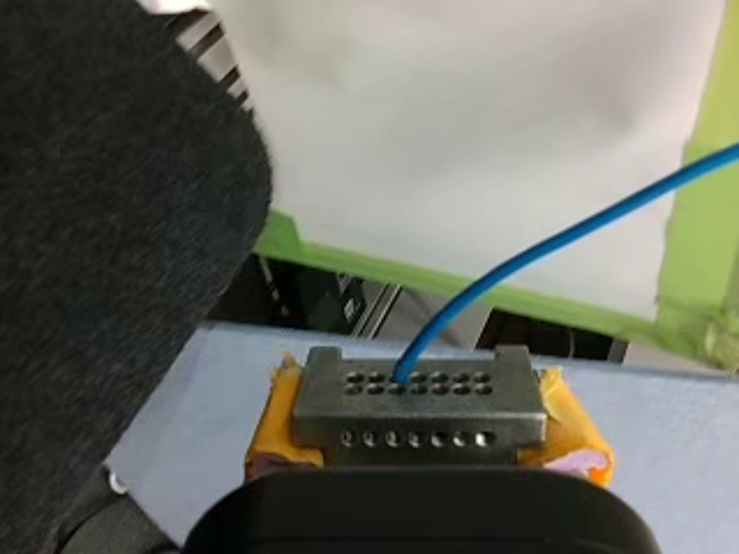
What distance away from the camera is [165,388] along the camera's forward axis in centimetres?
54.0

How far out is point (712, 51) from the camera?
260 millimetres

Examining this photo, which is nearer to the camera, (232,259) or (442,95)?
(442,95)

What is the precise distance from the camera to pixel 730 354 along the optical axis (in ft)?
1.19

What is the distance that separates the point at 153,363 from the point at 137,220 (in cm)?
7.8

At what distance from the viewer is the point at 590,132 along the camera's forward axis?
312 mm

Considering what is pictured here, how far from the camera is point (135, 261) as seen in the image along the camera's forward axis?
1.254 feet

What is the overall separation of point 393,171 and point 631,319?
162 mm

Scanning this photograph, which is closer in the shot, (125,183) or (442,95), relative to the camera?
(442,95)

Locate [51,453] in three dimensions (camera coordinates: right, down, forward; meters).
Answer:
(-0.157, 0.088, 0.352)

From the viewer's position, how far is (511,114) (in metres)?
0.33

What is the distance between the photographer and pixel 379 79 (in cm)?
36.1

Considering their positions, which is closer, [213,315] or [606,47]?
[606,47]

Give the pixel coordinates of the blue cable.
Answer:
(557, 243)

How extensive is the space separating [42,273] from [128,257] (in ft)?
0.14

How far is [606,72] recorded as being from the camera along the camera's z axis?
288 mm

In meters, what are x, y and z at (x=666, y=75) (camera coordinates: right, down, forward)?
(0.119, -0.081, 0.276)

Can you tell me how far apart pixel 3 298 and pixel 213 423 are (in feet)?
0.81
